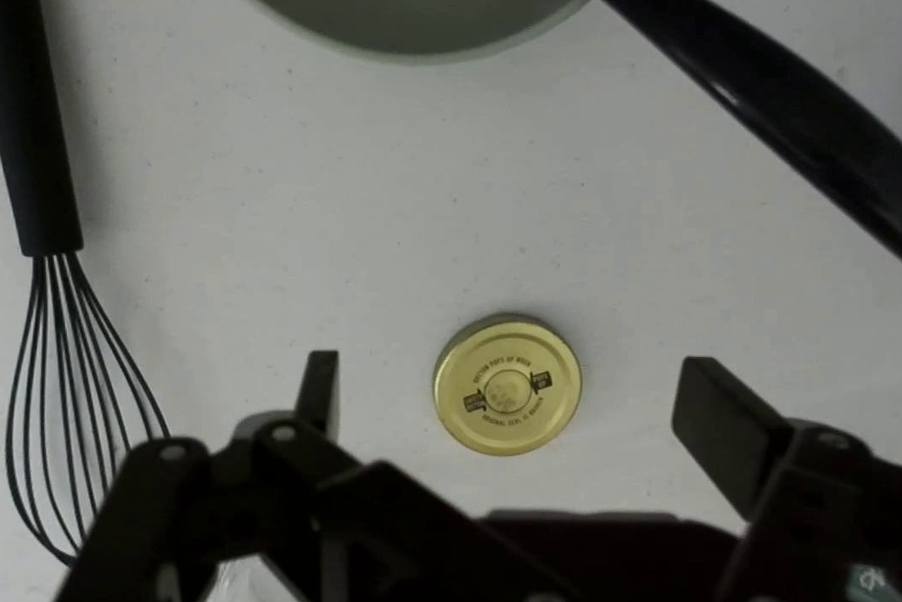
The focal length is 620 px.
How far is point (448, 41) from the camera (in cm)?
18.0
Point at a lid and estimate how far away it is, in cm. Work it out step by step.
Location: (508, 375)
Opposite edges: (454, 437), (556, 334)
Size in pixels = sqrt((556 - 454)**2 + (437 - 334)**2) = 145 px
Actual size ~ 6.5 cm
Distance from the camera = focal length * actual size / size in pixels = 620 * 6.5 / 145 = 27.8 cm
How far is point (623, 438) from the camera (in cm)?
29.8
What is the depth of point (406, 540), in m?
0.082
